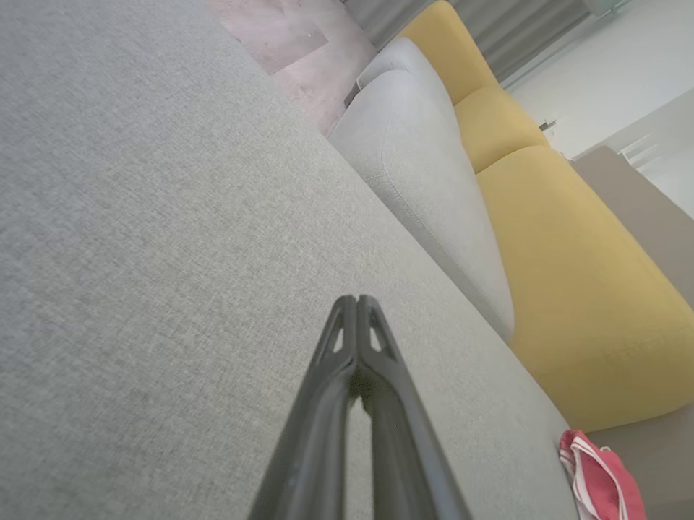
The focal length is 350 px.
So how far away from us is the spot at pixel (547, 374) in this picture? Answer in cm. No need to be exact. 79 centimetres
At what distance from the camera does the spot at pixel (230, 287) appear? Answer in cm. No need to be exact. 18 centimetres
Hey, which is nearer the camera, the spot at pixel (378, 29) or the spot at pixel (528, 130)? The spot at pixel (528, 130)
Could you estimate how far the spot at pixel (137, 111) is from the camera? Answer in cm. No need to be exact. 20 centimetres
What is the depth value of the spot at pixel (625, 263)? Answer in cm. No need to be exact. 84 centimetres
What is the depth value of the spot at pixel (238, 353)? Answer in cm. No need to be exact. 17 centimetres
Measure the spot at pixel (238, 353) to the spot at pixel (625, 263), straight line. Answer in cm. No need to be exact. 100 centimetres
